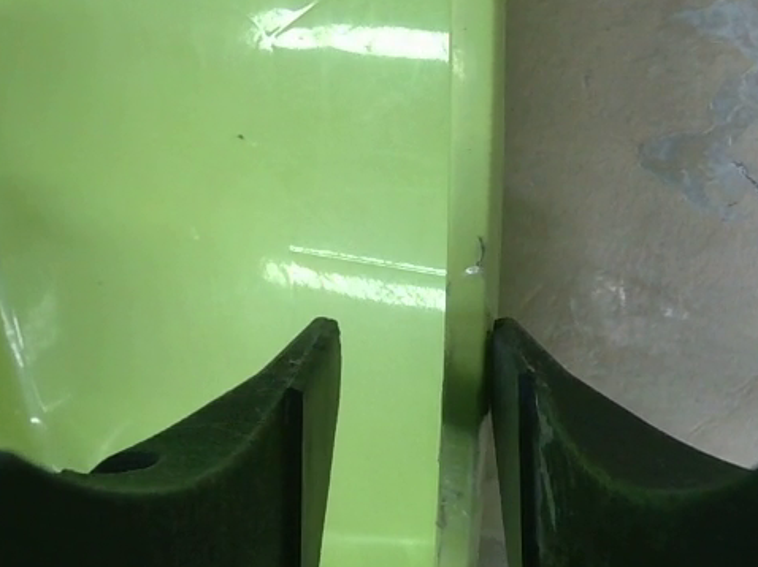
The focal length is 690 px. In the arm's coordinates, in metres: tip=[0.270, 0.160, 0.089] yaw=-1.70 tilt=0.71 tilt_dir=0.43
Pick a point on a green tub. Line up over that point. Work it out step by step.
Green tub: at (129, 78)
Going straight down, the gripper lands at: (518, 239)
Offset right in the image ≈ -0.142 m
Offset up in the image ≈ 0.047 m
Image right, in the arm's axes = (cos(yaw), sin(yaw)) = (cos(-1.70), sin(-1.70)) = (-0.129, -0.992)
Image up, in the arm's axes = (-sin(yaw), cos(yaw)) = (0.992, -0.129)
Move = offset right × image right + offset up × image up = -0.142 × (-0.129, -0.992) + 0.047 × (0.992, -0.129) = (0.065, 0.135) m
New position = tip + move = (0.270, 0.160) + (0.065, 0.135) = (0.335, 0.295) m
Distance to move = √(0.065² + 0.135²) = 0.150 m
Lined up already (within 0.02 m)? 0.150 ≥ 0.02, so no
